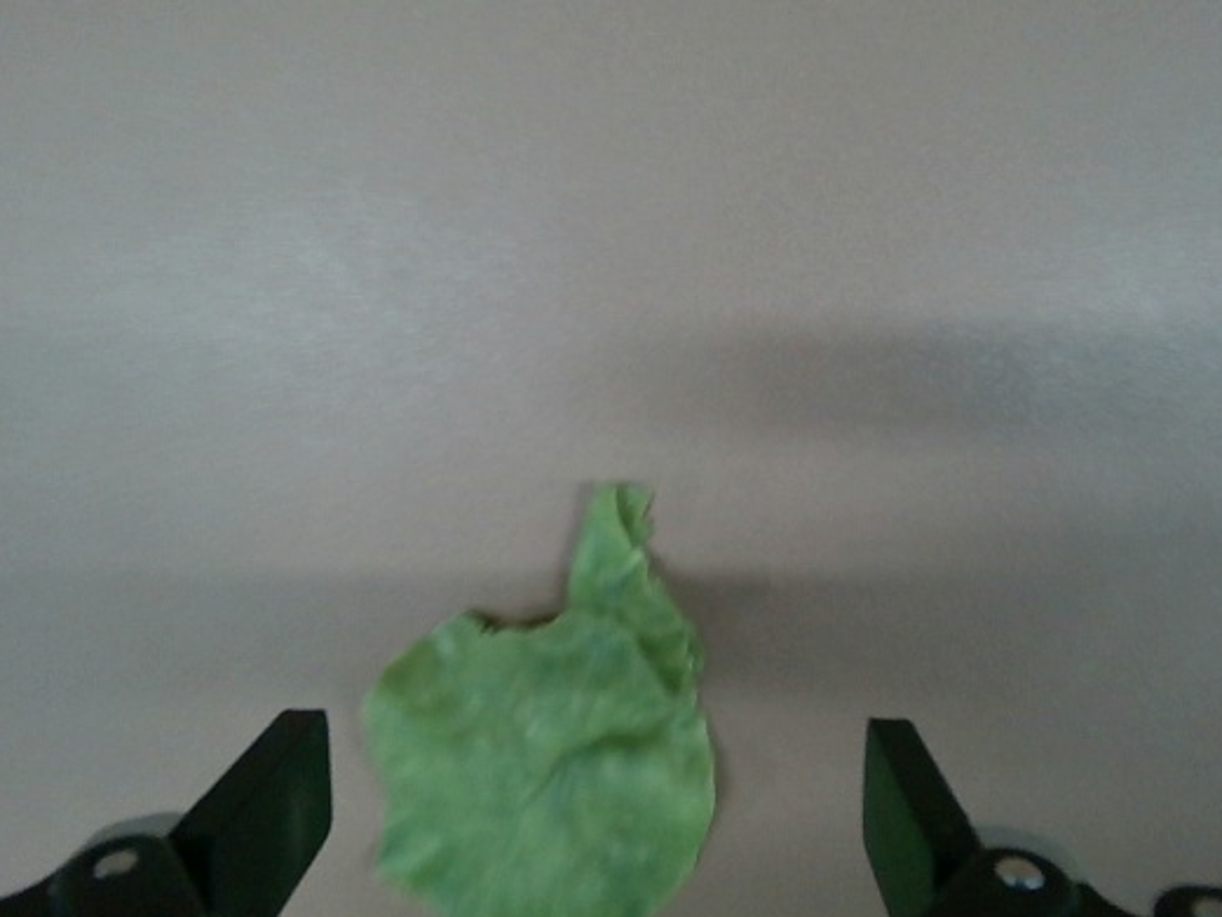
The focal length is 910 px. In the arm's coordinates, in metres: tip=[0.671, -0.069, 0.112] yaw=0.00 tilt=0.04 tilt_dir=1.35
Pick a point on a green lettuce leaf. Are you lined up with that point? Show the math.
Green lettuce leaf: at (545, 761)
Going straight down, the gripper lands at: (617, 614)
Gap right in the picture ≈ -0.023 m
Gap up in the picture ≈ -0.044 m
Picture right, in the arm's axes = (cos(yaw), sin(yaw)) = (cos(0.00), sin(0.00)) = (1.000, 0.000)
Picture up, in the arm's axes = (-sin(yaw), cos(yaw)) = (0.000, 1.000)
Move = gap right × picture right + gap up × picture up = -0.023 × (1.000, 0.000) + (-0.044) × (0.000, 1.000) = (-0.023, -0.044) m
Target = tip + move = (0.671, -0.069) + (-0.023, -0.044) = (0.648, -0.113) m
Distance to move = √((-0.023)² + (-0.044)²) = 0.050 m
Lined up (within 0.02 m)? 0.050 ≥ 0.02, so no
